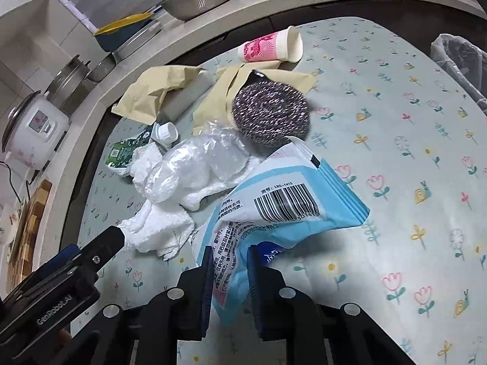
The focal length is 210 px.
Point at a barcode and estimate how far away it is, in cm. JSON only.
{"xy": [291, 203], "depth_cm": 9.8}
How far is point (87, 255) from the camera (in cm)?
11.1
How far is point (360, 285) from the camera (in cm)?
12.0
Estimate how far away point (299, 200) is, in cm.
9.6
